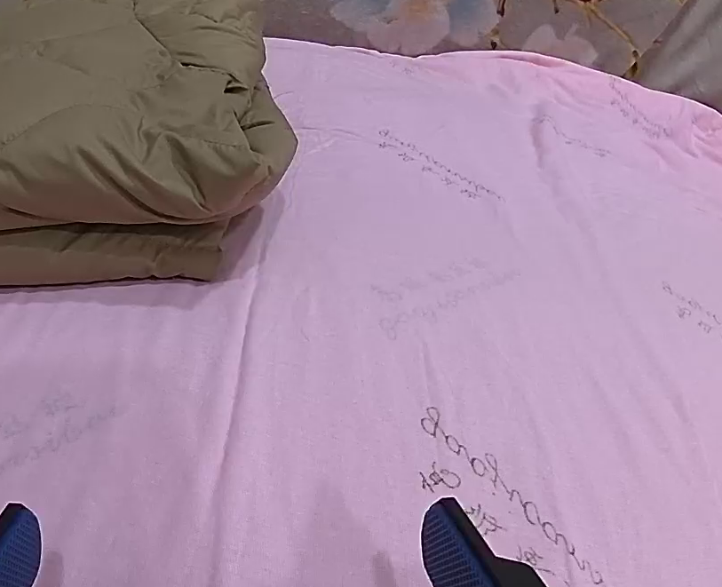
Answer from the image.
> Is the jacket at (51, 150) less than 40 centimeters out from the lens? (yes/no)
yes
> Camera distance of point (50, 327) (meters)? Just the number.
0.197
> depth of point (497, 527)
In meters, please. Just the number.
0.157
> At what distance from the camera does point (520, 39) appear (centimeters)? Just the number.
64.8
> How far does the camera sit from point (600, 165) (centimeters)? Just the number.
46.9
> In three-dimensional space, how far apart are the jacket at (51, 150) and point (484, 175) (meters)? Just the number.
0.297
